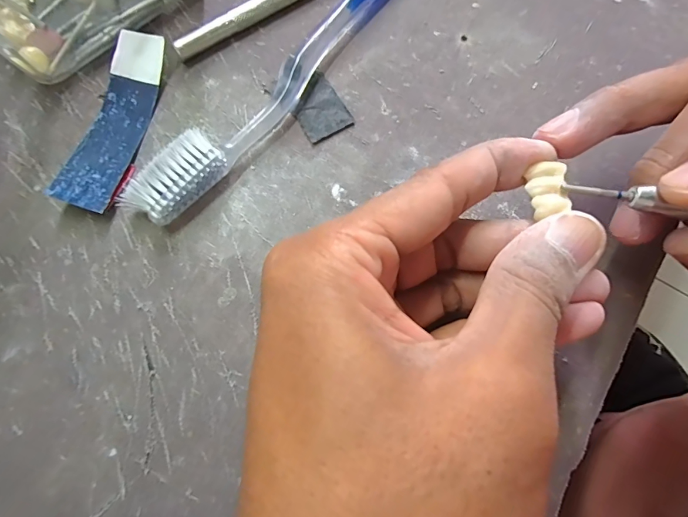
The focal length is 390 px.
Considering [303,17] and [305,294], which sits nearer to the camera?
[305,294]

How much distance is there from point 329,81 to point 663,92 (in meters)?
0.115

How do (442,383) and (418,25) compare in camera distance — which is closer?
(442,383)

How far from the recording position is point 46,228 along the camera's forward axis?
0.475 ft

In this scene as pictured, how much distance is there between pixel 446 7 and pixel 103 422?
0.215 metres

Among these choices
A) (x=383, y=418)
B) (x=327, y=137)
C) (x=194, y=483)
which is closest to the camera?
(x=383, y=418)

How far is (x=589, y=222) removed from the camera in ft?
0.314

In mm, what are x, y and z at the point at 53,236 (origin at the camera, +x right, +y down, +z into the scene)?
(-108, -8, 144)

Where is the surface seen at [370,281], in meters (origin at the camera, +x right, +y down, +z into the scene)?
(0.006, 0.005, 0.088)

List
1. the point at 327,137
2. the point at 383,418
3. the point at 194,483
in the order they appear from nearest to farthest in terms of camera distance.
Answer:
1. the point at 383,418
2. the point at 194,483
3. the point at 327,137

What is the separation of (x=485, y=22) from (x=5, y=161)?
209 mm

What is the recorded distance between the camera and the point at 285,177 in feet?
0.501

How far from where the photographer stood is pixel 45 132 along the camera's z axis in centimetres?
15.5

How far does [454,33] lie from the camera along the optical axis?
172 millimetres

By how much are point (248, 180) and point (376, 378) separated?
0.348ft

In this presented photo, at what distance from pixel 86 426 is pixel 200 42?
151 mm

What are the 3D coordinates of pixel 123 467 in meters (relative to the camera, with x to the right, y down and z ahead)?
(-0.072, 0.068, 0.126)

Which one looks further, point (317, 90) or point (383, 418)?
point (317, 90)

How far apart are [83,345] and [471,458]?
133 millimetres

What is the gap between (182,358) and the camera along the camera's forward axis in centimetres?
13.5

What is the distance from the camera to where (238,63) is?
165mm

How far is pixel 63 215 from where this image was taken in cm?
14.6

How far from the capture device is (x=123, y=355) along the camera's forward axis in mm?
134
